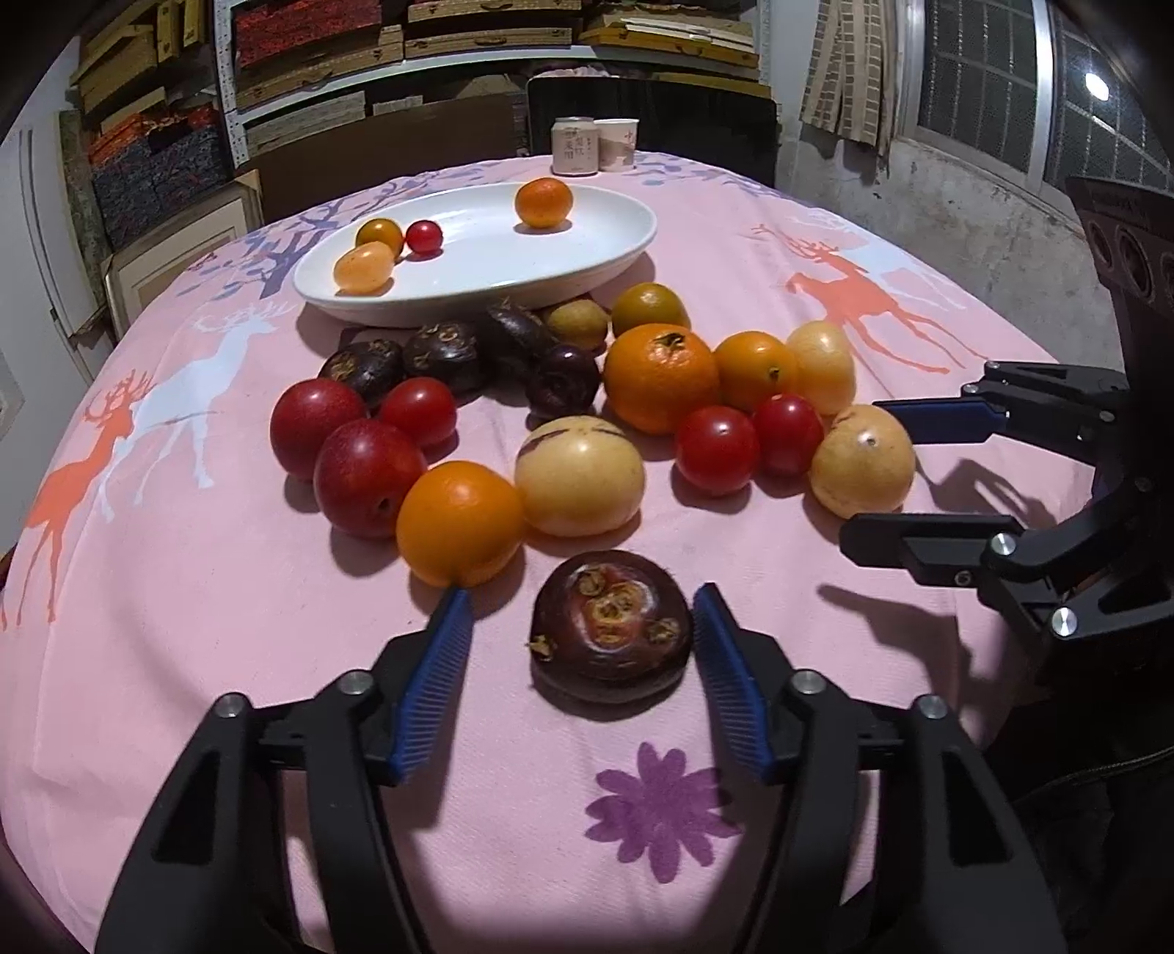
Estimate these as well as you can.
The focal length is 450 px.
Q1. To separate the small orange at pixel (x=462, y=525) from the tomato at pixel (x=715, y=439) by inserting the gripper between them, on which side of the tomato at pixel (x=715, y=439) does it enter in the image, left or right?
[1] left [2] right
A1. 1

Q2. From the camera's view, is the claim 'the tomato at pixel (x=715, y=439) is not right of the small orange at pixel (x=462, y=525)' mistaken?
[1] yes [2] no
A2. 1

